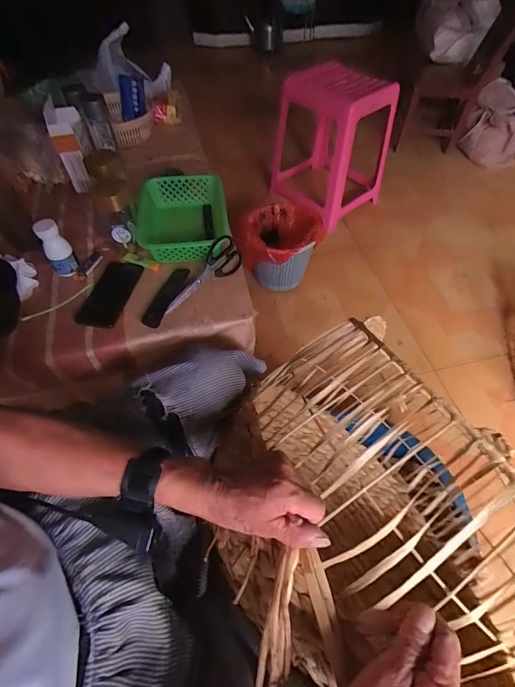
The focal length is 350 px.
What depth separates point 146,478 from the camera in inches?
14.26

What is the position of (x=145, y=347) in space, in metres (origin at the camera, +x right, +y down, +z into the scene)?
(-0.205, 0.007, 0.647)

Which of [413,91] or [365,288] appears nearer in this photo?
[365,288]

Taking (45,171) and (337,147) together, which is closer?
(45,171)

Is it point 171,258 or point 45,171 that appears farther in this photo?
point 45,171

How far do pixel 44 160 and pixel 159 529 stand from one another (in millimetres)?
904

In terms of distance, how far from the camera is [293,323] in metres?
1.239

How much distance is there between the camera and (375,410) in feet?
2.654

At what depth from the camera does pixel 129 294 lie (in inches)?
26.92

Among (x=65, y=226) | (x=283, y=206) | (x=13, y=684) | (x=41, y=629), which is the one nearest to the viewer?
(x=13, y=684)

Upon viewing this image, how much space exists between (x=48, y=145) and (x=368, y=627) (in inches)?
43.22

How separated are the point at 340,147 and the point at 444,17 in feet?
3.379

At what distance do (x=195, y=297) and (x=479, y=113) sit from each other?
178.5 cm

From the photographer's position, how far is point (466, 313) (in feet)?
4.029

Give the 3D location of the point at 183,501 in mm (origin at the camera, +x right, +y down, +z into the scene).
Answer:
(-78, 166, 369)

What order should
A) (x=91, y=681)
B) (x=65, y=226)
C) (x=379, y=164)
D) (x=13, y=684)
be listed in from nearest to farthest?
1. (x=13, y=684)
2. (x=91, y=681)
3. (x=65, y=226)
4. (x=379, y=164)

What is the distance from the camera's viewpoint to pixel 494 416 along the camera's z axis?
1003 millimetres

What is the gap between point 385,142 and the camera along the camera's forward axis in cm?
137.3

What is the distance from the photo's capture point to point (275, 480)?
35.4 centimetres

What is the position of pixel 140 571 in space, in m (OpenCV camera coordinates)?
(-0.126, 0.246, 0.380)

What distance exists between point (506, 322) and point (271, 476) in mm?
1162

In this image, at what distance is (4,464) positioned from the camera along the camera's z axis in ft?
1.132

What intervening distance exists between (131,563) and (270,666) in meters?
0.171
